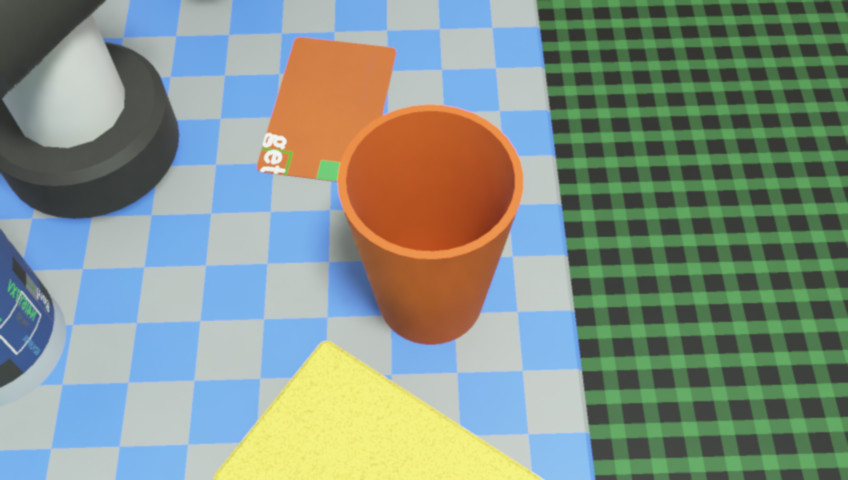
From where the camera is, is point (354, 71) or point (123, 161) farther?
point (354, 71)

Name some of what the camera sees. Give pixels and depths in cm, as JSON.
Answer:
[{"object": "card", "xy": [324, 105], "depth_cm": 46.8}]

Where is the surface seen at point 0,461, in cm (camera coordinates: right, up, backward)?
(-17.0, -8.9, -37.9)

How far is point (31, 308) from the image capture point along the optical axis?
1.216 ft

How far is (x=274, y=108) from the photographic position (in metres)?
0.468

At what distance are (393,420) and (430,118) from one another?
113 millimetres

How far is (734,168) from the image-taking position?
1.226 m

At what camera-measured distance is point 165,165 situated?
44.1cm

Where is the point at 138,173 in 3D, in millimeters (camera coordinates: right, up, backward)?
(-129, 30, -425)

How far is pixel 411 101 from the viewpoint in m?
0.470

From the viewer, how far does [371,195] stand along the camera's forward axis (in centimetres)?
36.9

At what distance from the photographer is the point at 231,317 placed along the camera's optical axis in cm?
41.0

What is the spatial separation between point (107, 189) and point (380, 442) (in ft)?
0.573

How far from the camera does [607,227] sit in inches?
46.53

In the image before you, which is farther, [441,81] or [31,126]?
[441,81]

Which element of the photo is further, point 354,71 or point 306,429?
point 354,71

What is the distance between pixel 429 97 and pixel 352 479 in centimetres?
20.9

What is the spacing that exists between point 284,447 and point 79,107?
17.1 cm
